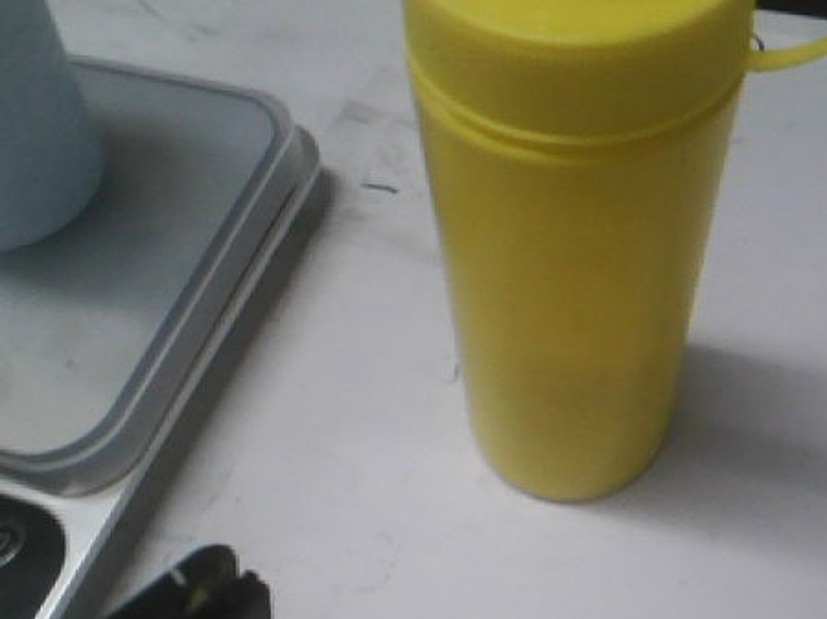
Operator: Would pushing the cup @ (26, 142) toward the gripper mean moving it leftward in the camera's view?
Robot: no
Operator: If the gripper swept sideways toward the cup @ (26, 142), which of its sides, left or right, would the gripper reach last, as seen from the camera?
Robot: left
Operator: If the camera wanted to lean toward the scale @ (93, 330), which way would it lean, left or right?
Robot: left
